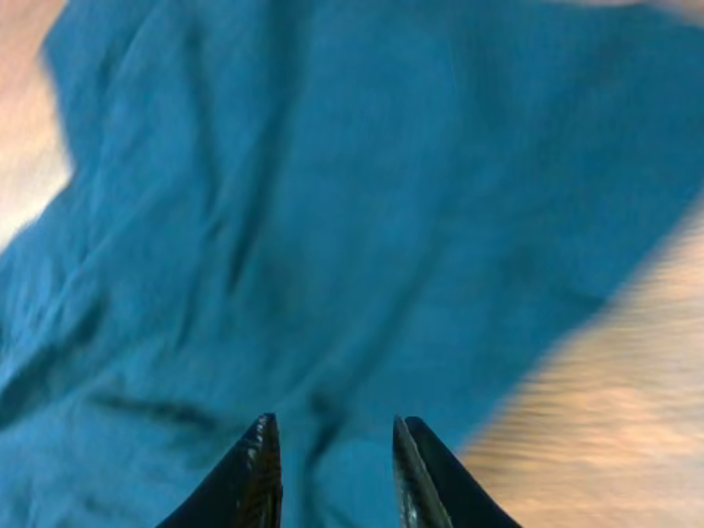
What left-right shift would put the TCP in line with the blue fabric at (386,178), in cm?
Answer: 1.6 centimetres right.
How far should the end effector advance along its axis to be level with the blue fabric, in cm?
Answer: 12.5 centimetres.
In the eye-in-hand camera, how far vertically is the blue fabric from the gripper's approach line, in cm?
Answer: 2.0 centimetres up.
